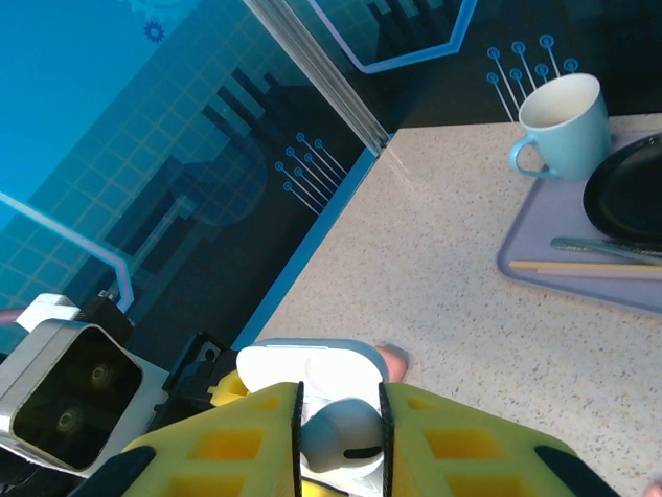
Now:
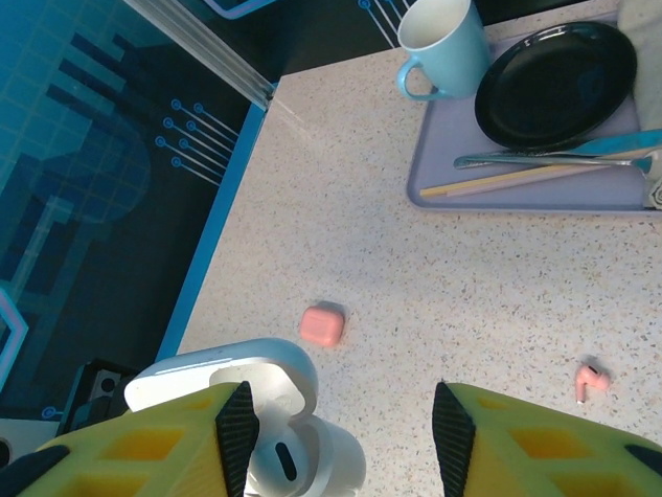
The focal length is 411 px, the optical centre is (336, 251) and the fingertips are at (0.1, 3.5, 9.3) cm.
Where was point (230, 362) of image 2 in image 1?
[326, 350]
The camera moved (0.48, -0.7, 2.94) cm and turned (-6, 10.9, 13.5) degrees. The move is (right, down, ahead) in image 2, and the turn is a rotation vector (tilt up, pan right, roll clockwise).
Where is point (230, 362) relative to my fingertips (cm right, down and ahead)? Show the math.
Same point in image 1: (326, 350)
Lens distortion: small
Corrected for the turn = (326, 350) rotated by (6, -10.9, -13.5) degrees = (267, 316)
Shift in y = 316 − 362 = -46 px
Pixels from centre = 316 − 251 = 65 px
Depth = (focal length × move down − pixels from centre × move ahead) ÷ shift = (411 × (-0.7) − 65 × 2.94) ÷ (-46) = (-287.7 − 191.1) ÷ (-46) = -478.8 ÷ (-46) = 10.4 cm
Right of the camera = (x − centre x) × depth ÷ focal length = (230 − 336) × 10.4 ÷ 411 = -2.7 cm
Down from the camera = (y − centre y) × depth ÷ focal length = (362 − 251) × 10.4 ÷ 411 = 2.8 cm
Offset = (right, down, depth) − fingertips = (-2.7, 2.8, 10.4) − (0.1, 3.5, 9.3) = (-2.8, -0.7, 1.1) cm
Between the fingers? maybe
